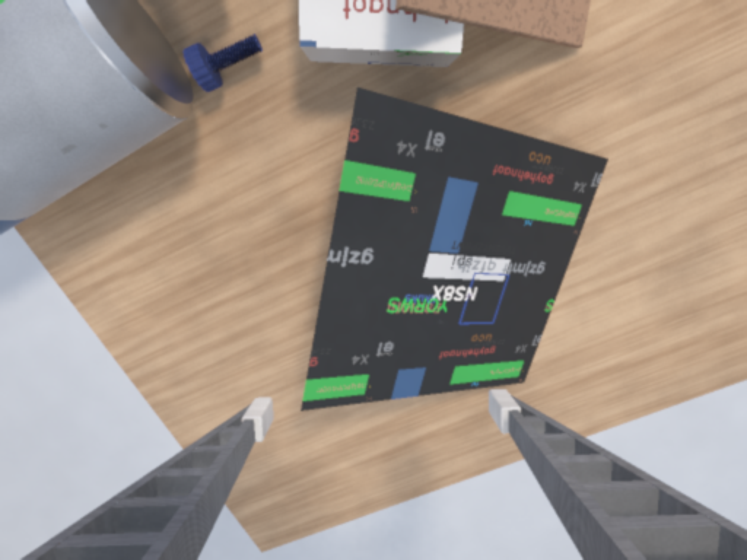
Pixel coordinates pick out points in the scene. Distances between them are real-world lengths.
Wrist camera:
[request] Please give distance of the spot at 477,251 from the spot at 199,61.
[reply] 6.0 in
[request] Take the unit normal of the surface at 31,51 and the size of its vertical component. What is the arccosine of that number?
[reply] 2 degrees
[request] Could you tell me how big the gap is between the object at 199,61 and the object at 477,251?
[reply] 1.9 in
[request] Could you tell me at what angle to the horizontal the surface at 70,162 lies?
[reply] 63 degrees
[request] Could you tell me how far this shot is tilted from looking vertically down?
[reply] 19 degrees
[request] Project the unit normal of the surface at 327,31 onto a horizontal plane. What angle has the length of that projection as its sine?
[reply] 0 degrees
